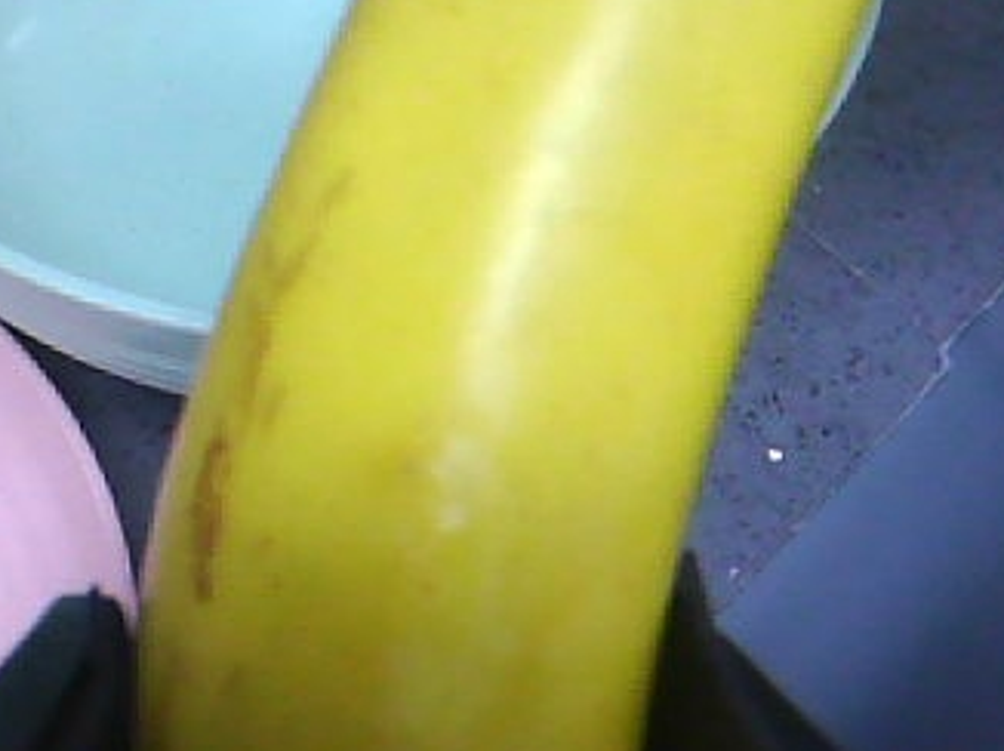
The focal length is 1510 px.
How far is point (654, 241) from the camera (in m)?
0.106
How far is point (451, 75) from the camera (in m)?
0.107
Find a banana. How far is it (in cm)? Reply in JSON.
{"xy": [445, 441], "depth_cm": 10.0}
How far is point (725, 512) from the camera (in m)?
0.311
